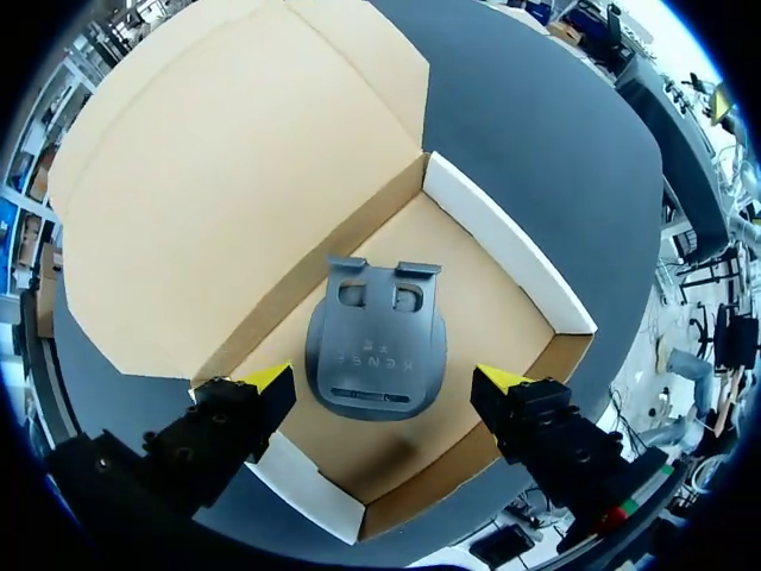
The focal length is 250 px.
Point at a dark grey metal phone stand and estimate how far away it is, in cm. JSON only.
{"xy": [376, 336], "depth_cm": 12.0}
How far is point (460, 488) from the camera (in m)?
0.13
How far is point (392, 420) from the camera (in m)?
0.14
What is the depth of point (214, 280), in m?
0.10
